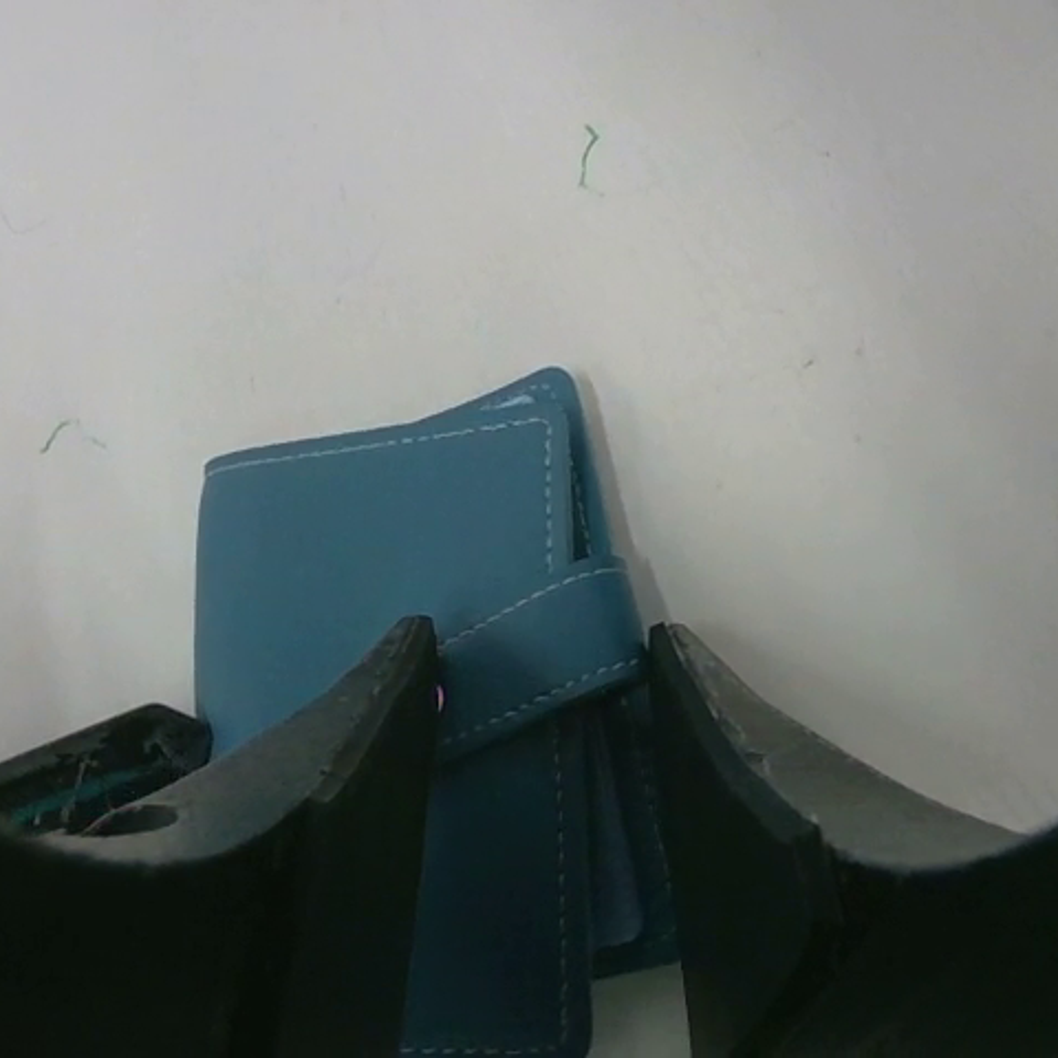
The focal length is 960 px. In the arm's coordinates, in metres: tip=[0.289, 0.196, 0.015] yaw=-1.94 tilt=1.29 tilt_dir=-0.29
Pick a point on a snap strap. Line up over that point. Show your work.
Snap strap: at (549, 629)
Going straight down, the gripper lands at: (542, 639)
Error right in the picture ≈ 0.002 m
Error up in the picture ≈ 0.001 m
Picture right, in the arm's axes = (cos(yaw), sin(yaw)) = (cos(-1.94), sin(-1.94)) = (-0.361, -0.933)
Picture up, in the arm's axes = (-sin(yaw), cos(yaw)) = (0.933, -0.361)
Move = error right · picture right + error up · picture up = 0.002 · (-0.361, -0.933) + 0.001 · (0.933, -0.361) = (0.000, -0.002) m
Target = tip + move = (0.289, 0.196) + (0.000, -0.002) = (0.289, 0.194) m
Length of the move = √(0.000² + (-0.002)²) = 0.002 m
Lined up before the move (within 0.02 m)? 0.002 < 0.02, so yes
